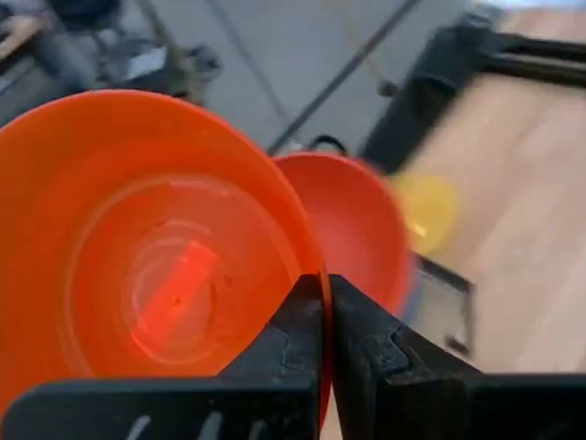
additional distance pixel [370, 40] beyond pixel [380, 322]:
86.9 inches.
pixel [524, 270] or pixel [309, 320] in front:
Pixel [309, 320].
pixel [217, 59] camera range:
111.0 inches.
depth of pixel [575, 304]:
16.7 inches.
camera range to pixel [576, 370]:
15.4 inches.
